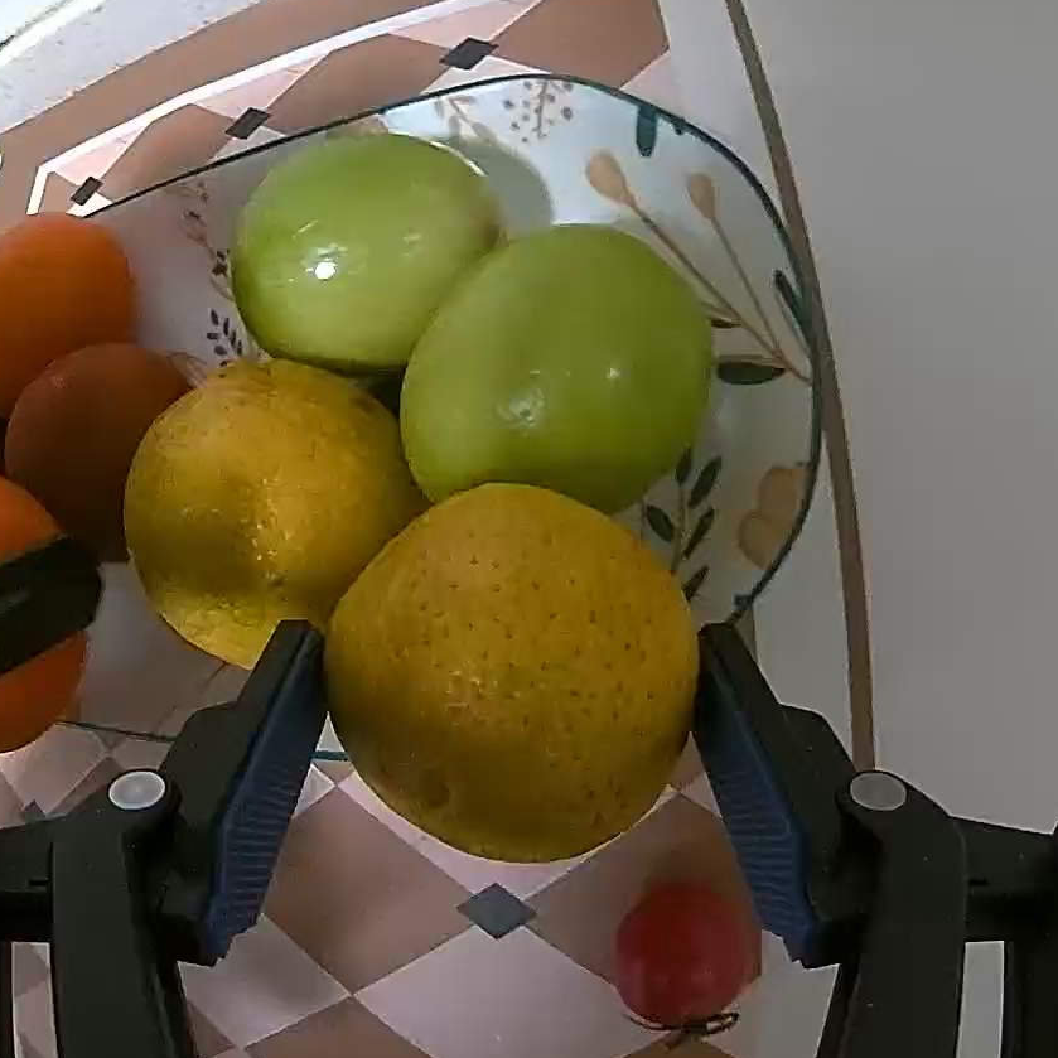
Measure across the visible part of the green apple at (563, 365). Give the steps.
True span ≈ 5.2 cm
Edge pixels: (413, 357), (709, 374)
Span in the image = √((709 − 413)² + (374 − 357)²) = 296 px
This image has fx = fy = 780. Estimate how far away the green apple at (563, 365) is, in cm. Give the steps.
Depth = focal length × true span ÷ span in the image = 780 × 5.2 ÷ 296 = 13.7 cm
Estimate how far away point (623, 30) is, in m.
0.210
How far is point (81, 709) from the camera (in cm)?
20.9
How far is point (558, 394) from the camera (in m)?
0.127
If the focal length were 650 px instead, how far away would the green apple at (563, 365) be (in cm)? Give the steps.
Depth = focal length × true span ÷ span in the image = 650 × 5.2 ÷ 296 = 11.4 cm
